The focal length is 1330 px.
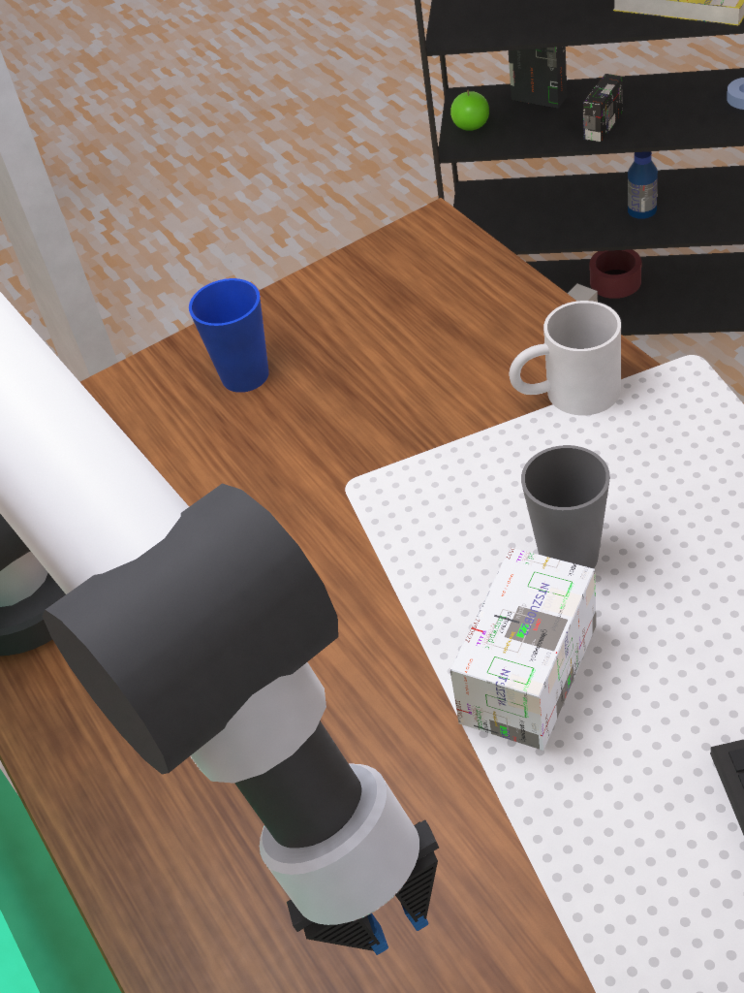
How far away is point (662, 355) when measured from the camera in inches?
95.89

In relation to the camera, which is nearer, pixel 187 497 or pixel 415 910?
pixel 415 910

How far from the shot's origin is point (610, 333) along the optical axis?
119.7cm

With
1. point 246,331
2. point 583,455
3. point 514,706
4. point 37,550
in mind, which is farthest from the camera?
point 246,331

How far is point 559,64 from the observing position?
2.242m

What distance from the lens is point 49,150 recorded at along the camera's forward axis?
3206mm

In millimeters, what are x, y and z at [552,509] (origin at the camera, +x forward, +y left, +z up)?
(1009, -137, -10)

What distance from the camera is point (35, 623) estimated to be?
1091 mm

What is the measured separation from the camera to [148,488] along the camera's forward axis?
653 millimetres

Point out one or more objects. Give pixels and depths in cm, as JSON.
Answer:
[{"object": "box", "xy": [525, 648], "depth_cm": 95.7}, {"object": "cup", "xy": [567, 488], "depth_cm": 107.7}]

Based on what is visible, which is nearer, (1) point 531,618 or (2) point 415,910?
(2) point 415,910

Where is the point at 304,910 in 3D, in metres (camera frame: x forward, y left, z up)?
(0.703, 0.036, -0.219)

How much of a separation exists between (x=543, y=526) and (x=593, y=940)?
312mm

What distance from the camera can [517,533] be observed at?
44.26 inches

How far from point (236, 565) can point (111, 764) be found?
0.466 metres

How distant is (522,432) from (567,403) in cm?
4.8

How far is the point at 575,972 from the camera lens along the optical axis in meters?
0.869

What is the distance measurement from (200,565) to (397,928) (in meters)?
0.404
